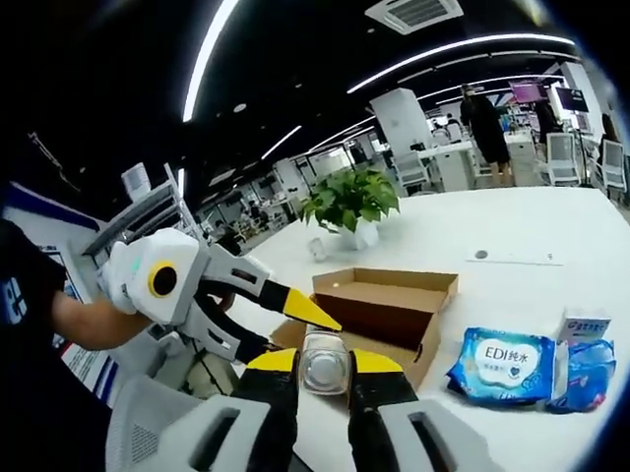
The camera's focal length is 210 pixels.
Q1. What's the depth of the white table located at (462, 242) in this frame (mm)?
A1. Roughly 535 millimetres

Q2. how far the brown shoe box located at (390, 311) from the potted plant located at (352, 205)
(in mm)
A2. Roughly 450 millimetres

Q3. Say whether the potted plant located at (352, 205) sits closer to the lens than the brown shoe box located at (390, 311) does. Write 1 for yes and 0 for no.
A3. 0

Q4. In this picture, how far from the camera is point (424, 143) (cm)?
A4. Roughly 433.3 centimetres

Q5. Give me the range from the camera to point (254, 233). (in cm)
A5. Roughly 559.6 centimetres

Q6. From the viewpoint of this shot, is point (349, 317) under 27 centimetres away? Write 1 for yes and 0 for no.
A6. 0

